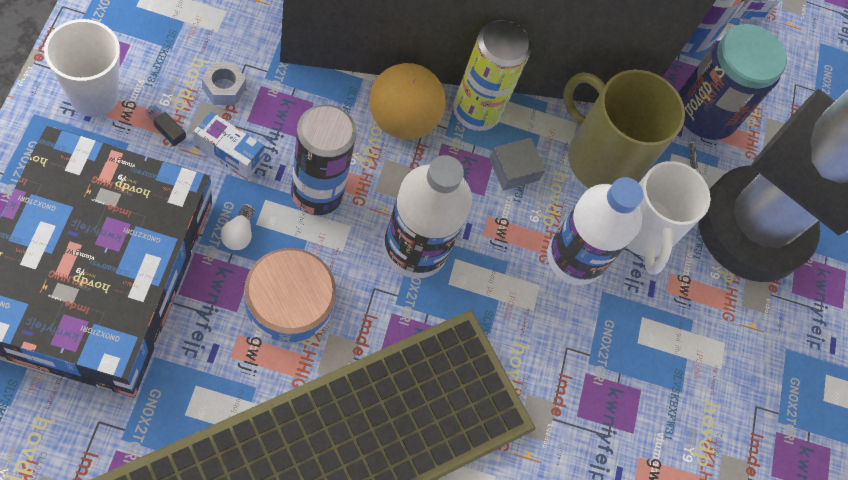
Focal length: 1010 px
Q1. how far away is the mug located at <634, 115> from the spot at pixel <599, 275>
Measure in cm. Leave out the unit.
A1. 18.3

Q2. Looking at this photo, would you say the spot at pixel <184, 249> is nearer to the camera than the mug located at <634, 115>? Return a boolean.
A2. true

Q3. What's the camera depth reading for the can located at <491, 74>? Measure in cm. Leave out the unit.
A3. 98.0

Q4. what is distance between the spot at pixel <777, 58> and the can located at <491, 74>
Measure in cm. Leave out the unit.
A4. 30.0

